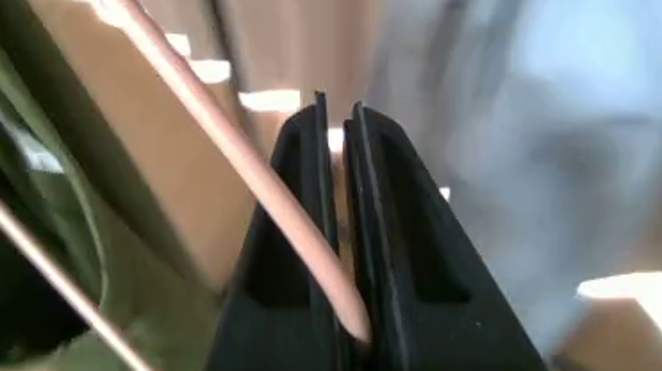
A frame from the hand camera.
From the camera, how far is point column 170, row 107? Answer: Looks like 1391 mm.
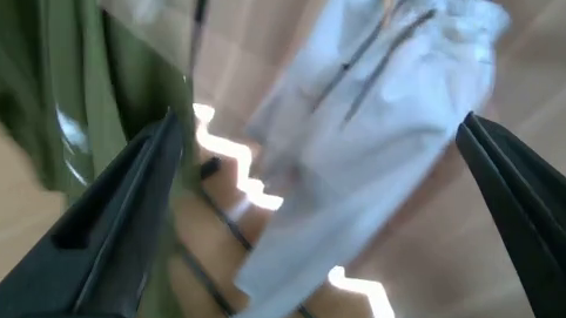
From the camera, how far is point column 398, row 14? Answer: Looks like 370 mm.
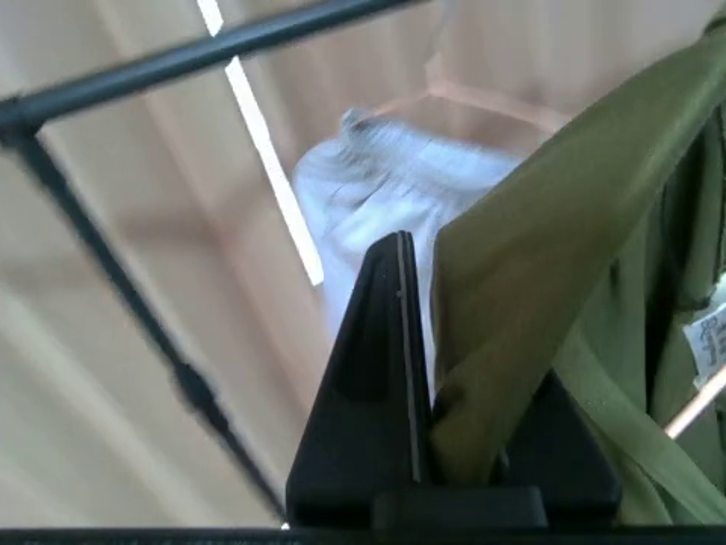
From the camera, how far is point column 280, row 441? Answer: Looks like 1015 mm.
